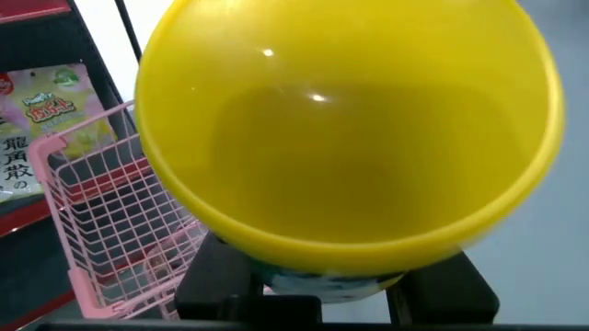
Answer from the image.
Is distance camera to pixel (x=21, y=119) smaller than 100cm? (Y/N) Y.
Tell me which of pixel (x=144, y=184) and pixel (x=68, y=87) is more distant from the lens. Pixel (x=144, y=184).
What is the distance between the camera and pixel (x=22, y=143)? 65.9cm.
Tell me the distance from the camera to pixel (x=58, y=124). 61.5cm.
